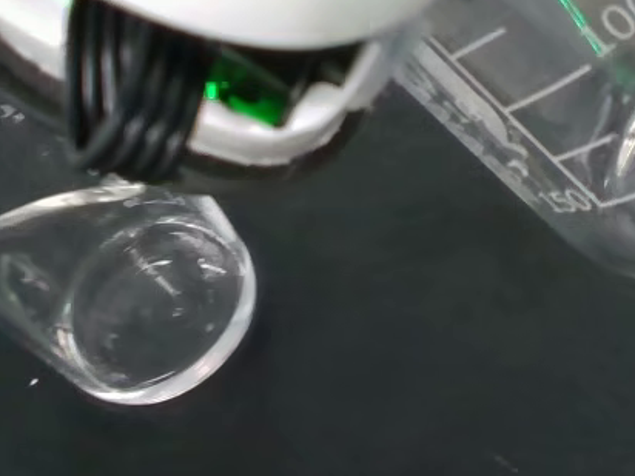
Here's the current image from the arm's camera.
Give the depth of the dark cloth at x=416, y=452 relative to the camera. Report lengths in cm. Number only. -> 25
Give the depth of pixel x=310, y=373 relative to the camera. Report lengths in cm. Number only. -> 27
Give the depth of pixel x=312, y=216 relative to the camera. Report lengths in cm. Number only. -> 30
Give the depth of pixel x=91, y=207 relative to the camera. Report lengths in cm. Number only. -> 33
